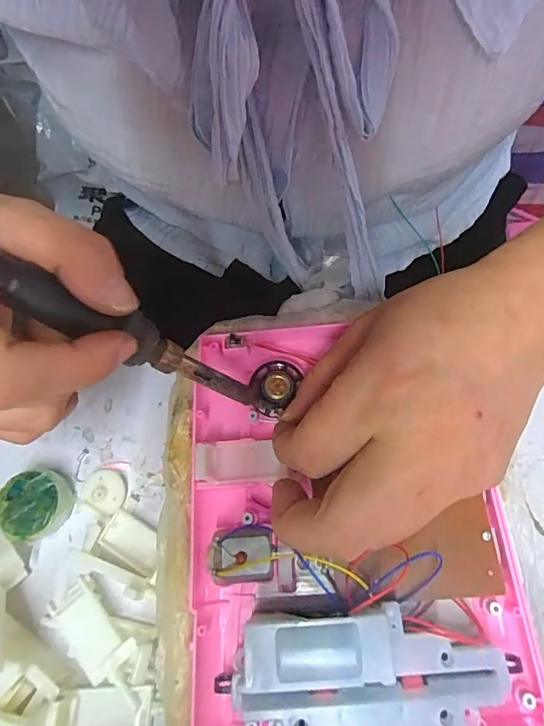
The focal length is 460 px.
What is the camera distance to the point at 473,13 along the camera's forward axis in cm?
15.3

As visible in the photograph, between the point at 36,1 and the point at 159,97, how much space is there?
0.06 metres

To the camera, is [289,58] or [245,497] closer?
[289,58]

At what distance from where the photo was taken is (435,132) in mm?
201

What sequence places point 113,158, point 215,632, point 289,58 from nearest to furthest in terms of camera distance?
point 289,58, point 215,632, point 113,158

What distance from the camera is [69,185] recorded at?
0.65m

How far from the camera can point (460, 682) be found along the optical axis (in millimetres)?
176

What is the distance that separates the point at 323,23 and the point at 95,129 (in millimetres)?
127

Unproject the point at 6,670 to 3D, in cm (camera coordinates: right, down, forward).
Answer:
(-10.7, 12.1, 20.8)

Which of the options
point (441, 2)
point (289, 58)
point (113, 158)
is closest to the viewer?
point (441, 2)

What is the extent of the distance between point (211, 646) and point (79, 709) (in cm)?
7.3

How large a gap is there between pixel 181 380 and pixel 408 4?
0.19 meters

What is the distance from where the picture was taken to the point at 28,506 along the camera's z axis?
24.4 centimetres

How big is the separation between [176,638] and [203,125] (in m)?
0.22

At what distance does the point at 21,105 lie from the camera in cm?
58.7

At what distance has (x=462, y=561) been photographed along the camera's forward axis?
0.655ft

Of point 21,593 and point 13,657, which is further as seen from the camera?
point 21,593

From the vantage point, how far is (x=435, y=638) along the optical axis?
180mm

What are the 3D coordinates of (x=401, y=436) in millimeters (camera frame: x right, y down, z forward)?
(44, 23, 156)

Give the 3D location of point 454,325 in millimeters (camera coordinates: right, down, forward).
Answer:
(68, -15, 166)

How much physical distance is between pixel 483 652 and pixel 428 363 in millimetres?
106

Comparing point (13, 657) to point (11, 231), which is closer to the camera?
point (11, 231)

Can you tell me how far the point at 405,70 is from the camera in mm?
176
